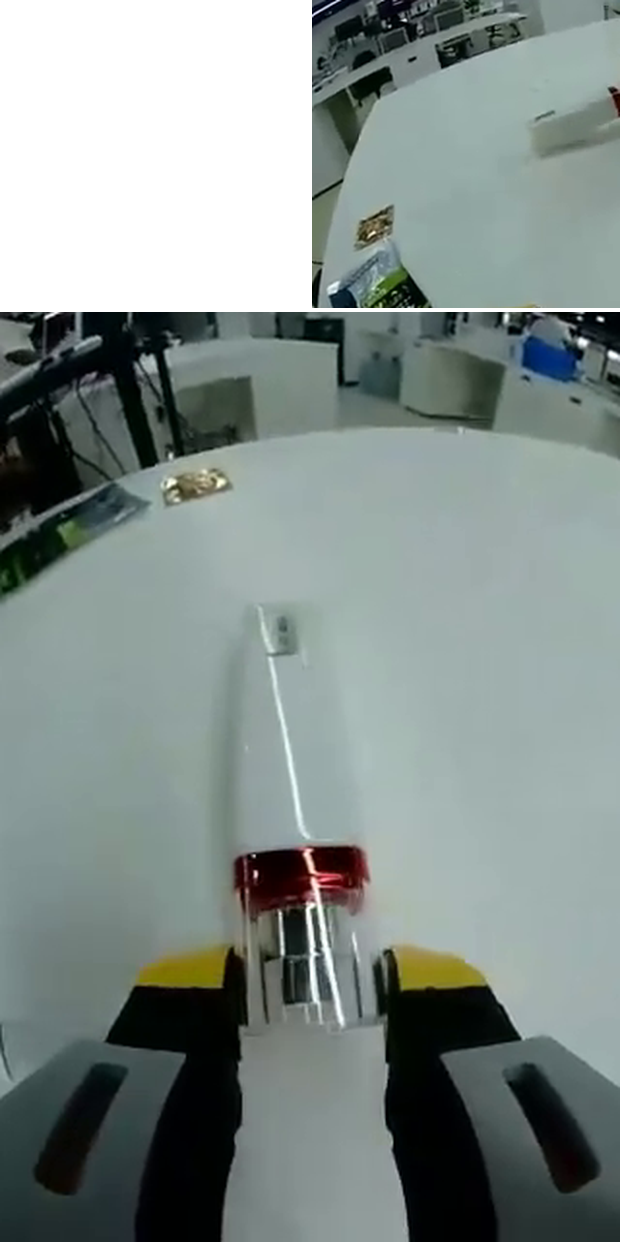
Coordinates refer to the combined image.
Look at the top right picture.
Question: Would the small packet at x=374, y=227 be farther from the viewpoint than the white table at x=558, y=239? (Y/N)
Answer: Y.

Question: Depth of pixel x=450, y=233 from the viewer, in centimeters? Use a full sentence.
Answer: Pixel x=450, y=233 appears at a camera distance of 31.8 cm.

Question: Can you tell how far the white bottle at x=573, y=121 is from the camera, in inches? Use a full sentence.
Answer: In camera coordinates, the white bottle at x=573, y=121 has a depth of 14.2 in.

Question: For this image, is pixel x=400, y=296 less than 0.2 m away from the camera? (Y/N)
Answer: N.

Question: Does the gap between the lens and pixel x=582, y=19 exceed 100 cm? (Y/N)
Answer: Y.

